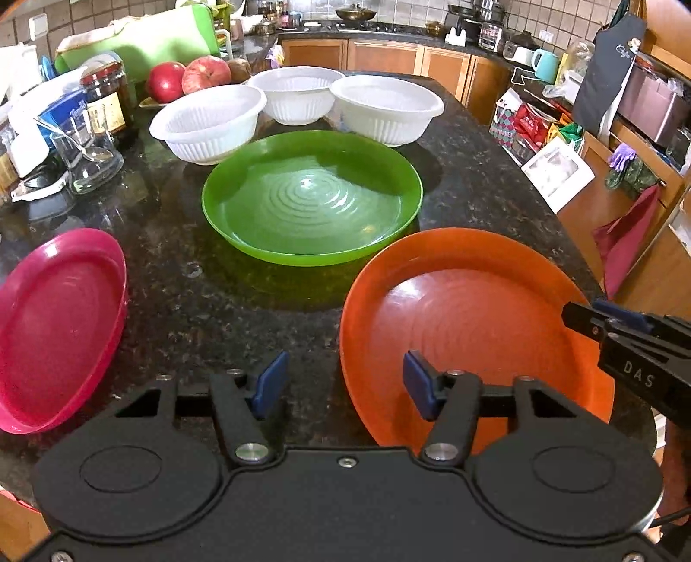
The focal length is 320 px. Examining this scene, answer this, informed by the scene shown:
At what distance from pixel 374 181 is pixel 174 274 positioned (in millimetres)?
188

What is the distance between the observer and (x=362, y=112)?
280 millimetres

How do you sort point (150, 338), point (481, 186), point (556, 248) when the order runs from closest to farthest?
point (150, 338) < point (556, 248) < point (481, 186)

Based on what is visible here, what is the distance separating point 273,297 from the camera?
0.206 meters

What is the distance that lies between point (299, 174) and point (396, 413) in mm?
229

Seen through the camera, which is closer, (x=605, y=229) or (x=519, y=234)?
(x=519, y=234)

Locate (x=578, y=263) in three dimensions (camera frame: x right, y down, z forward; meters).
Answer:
(0.216, -0.018, 0.244)

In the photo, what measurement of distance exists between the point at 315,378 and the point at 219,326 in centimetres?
6.9

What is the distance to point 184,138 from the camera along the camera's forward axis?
0.245m

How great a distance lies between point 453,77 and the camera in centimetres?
217.3

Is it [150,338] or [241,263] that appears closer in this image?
[150,338]

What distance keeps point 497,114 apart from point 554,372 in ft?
8.645

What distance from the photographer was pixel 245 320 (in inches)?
7.62

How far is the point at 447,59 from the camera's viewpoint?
6.708 feet

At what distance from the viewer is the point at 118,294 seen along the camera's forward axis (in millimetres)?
191

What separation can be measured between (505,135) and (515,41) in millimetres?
788

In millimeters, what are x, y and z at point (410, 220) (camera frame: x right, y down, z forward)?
(45, -45, 228)

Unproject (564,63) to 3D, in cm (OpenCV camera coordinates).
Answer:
(130.6, -131.8, 125.8)

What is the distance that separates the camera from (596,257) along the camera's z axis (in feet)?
3.985

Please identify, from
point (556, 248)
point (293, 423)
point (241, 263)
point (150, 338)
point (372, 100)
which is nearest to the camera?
point (293, 423)

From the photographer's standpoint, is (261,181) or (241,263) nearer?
(241,263)

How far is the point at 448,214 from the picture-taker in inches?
10.72

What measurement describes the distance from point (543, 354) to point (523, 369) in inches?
0.79
